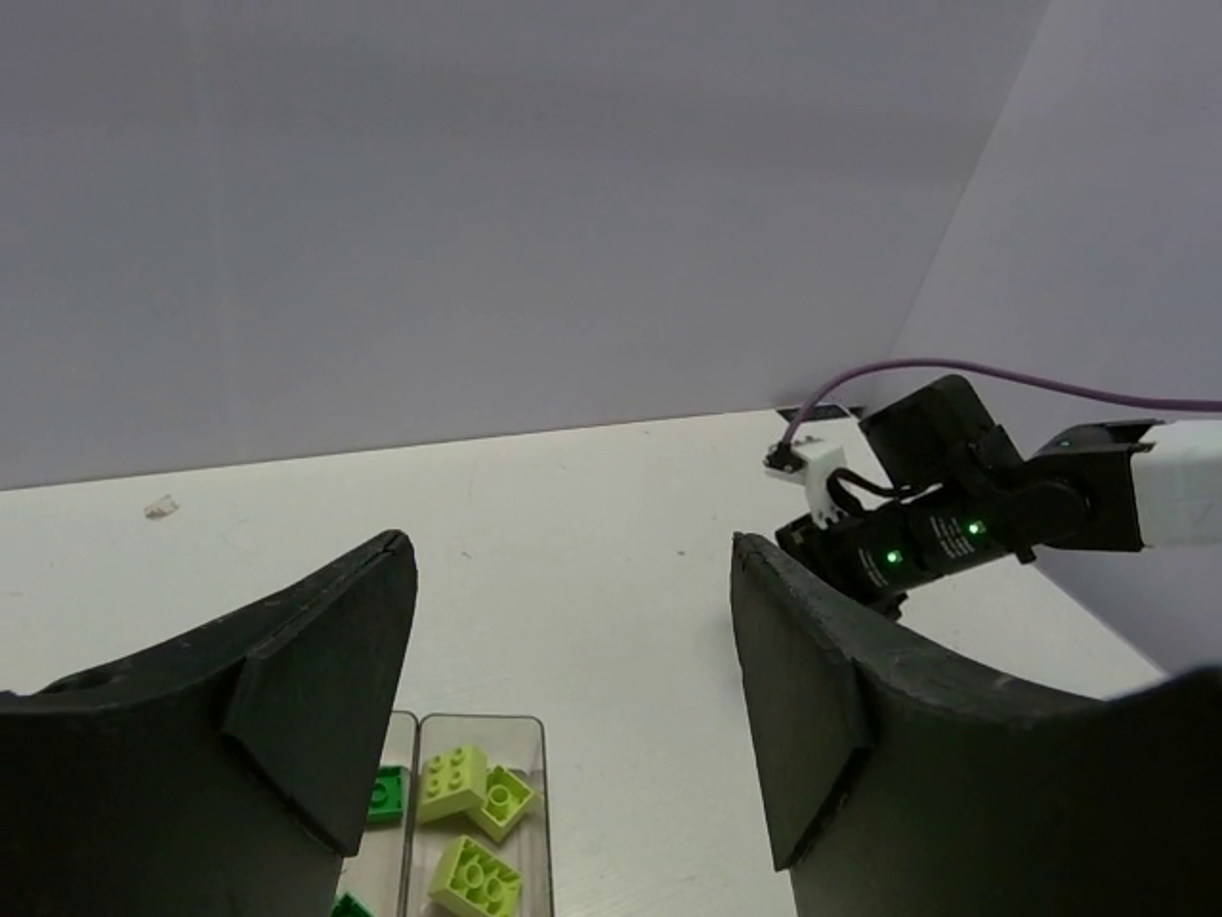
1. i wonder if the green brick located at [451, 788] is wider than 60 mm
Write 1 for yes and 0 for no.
0
